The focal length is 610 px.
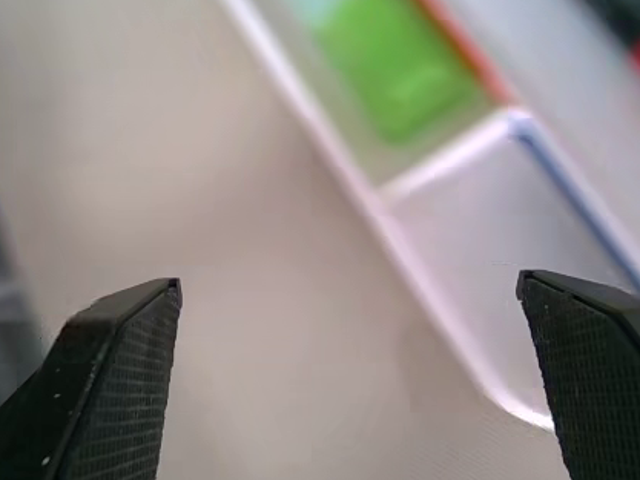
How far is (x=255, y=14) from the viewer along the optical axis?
163 millimetres

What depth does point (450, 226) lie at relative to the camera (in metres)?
0.138

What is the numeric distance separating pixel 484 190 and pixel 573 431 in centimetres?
6.7

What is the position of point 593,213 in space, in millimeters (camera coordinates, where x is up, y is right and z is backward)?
(6, 59, -131)

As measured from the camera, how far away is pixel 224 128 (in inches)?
6.29

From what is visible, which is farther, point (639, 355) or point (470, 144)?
point (470, 144)

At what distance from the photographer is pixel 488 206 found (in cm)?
13.7

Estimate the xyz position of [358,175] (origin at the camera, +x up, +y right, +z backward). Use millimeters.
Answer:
(16, 9, -146)

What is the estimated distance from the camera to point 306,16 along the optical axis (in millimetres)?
158

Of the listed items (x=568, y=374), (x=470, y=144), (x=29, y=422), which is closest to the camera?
(x=29, y=422)

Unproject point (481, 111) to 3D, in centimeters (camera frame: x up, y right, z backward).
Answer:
(3.0, 3.7, -14.1)

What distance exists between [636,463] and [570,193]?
76 mm

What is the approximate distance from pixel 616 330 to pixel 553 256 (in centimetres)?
6.1

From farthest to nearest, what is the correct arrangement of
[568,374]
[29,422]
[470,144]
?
1. [470,144]
2. [568,374]
3. [29,422]

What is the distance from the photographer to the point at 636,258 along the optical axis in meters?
0.127

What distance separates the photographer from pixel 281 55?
0.519 feet

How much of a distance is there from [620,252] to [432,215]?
0.132ft

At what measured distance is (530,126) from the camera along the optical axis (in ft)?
0.453

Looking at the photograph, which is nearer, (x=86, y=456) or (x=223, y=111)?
(x=86, y=456)

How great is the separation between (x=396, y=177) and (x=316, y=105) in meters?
0.028

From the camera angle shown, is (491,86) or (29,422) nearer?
(29,422)

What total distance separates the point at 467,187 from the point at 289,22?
0.065 metres

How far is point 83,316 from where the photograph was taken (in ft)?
0.254
